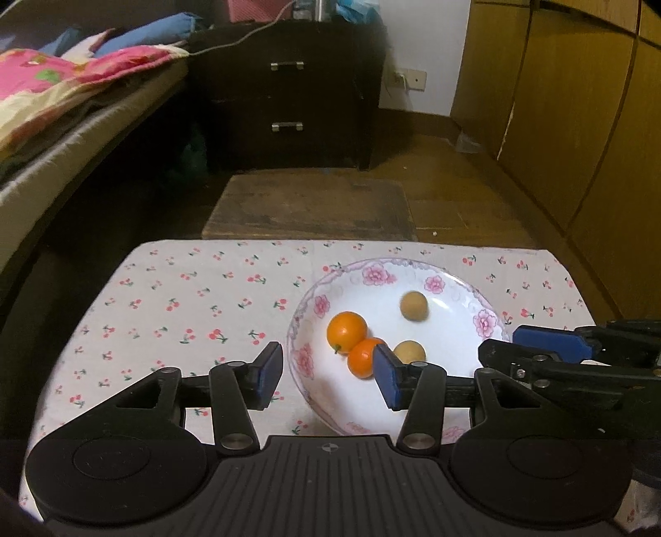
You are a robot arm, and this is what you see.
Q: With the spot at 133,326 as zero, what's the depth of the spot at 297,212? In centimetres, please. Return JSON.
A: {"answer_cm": 14.0}
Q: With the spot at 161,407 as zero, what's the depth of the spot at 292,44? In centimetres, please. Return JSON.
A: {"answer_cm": 60.0}
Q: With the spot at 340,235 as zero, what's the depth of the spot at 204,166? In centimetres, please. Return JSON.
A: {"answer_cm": 47.2}
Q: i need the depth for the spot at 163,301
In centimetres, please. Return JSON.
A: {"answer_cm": 29.1}
